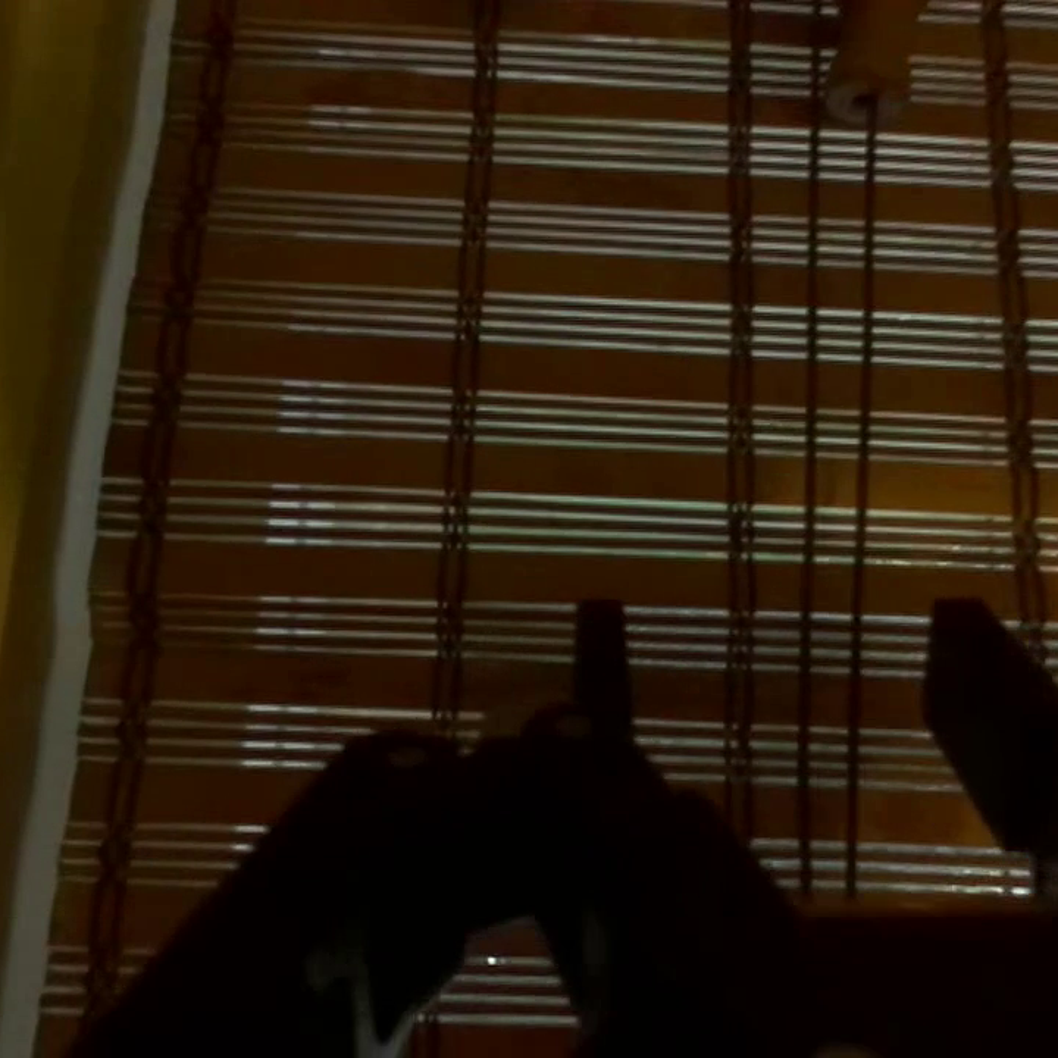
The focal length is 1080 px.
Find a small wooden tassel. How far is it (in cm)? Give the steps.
Position in the image: (872, 58)
Edges: (834, 53), (909, 69)
Size in the image = sqrt((909 - 834)^2 + (69 - 53)^2) = 77 px
Physical size: about 1.5 cm
Depth = focal length * physical size / size in the image = 1080 * 1.5 / 77 = 21.0 cm
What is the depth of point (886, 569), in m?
0.189
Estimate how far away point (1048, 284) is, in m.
0.202
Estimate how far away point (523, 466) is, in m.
0.190
